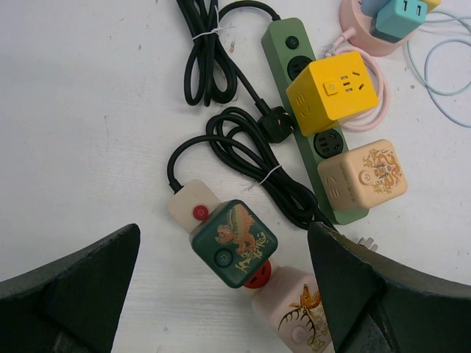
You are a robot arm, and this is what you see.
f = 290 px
Prompt: Were the yellow cube plug at <333, 90> exchanged with an item placed at the very middle of the picture, in which direction, left or right, would the yellow cube plug at <333, 90> be carried?
Response: Left

Prompt: The yellow cube plug at <333, 90> would end up on which side, right or left, if the picture were turned through 180°?
Response: Left

